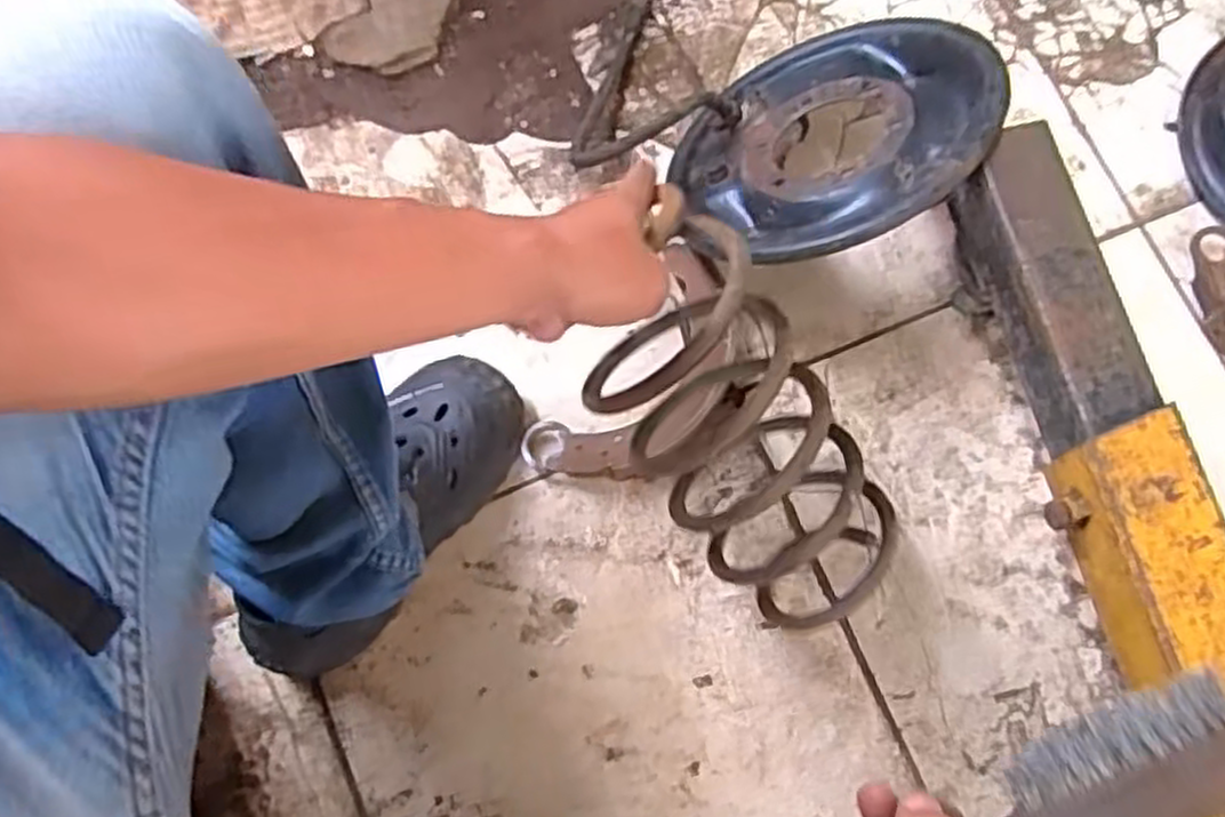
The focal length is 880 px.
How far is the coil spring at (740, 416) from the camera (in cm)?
59.5
